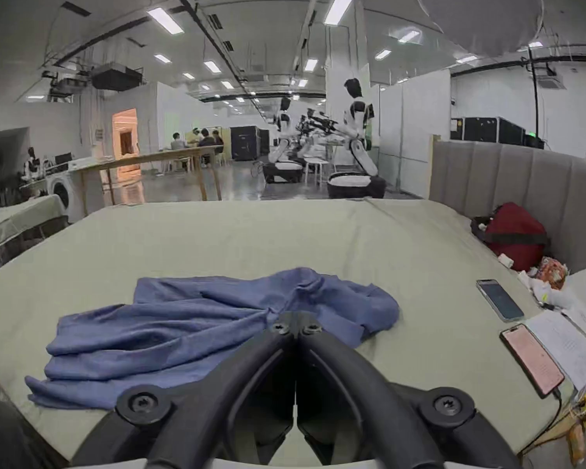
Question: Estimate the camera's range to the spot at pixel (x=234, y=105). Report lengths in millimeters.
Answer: 6694 mm.

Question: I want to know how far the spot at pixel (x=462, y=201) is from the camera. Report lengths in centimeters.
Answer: 79.9 cm.

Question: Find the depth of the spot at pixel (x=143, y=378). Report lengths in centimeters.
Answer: 21.7 cm.

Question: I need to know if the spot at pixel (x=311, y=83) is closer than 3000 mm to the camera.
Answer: No.

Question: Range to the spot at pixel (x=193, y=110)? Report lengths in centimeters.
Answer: 645.0 cm.

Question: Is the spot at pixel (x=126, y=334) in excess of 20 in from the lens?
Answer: No.

